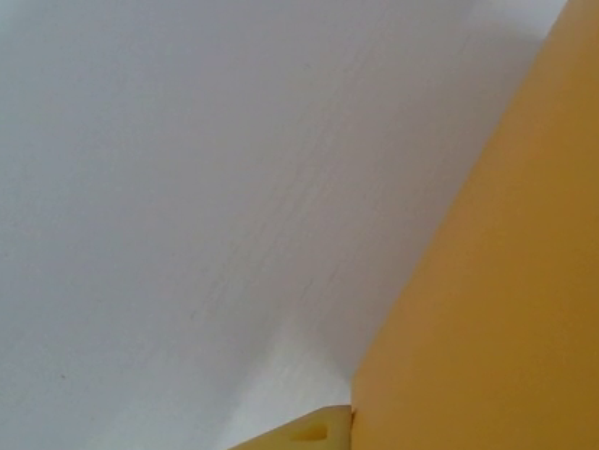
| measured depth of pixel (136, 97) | 20.5 centimetres |
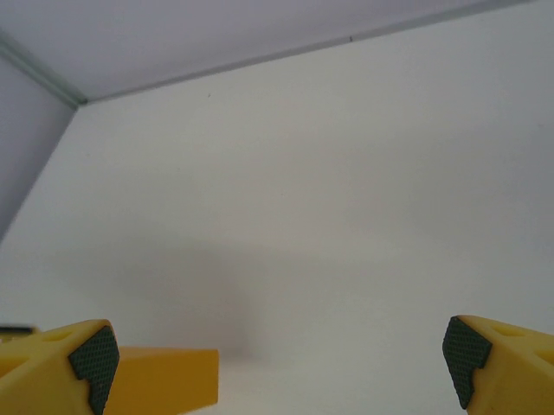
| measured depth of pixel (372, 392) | 27.0 centimetres |
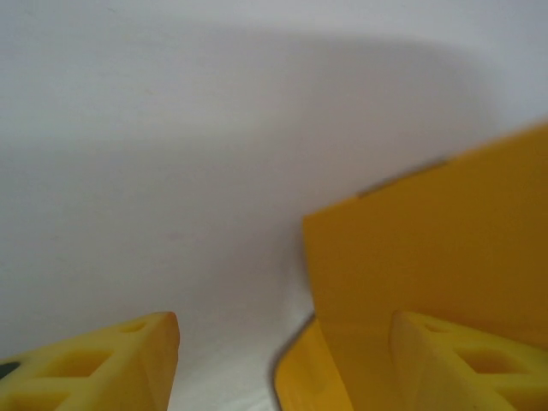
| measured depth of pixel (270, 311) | 13.7 centimetres |
